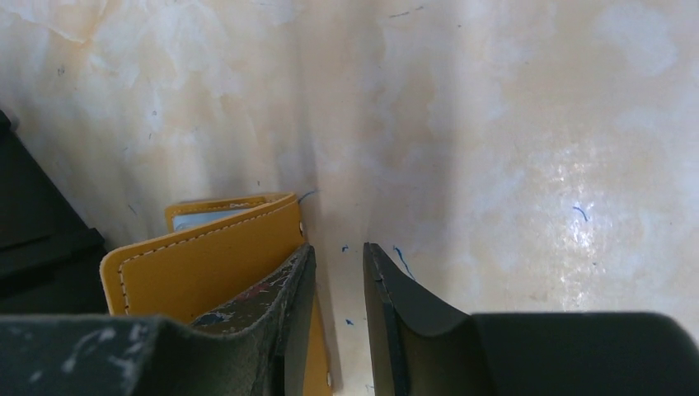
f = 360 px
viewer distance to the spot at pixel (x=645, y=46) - 0.109 metres
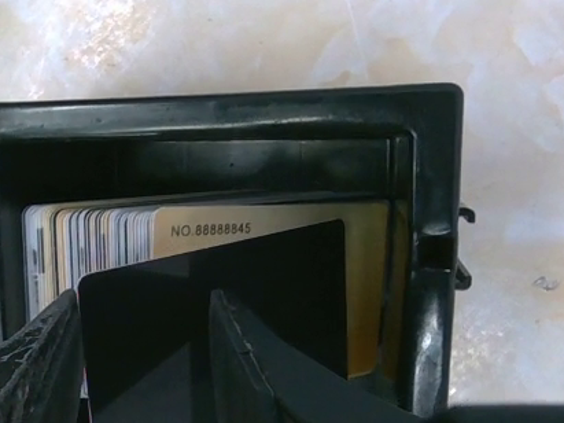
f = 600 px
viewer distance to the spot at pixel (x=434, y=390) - 0.145 metres
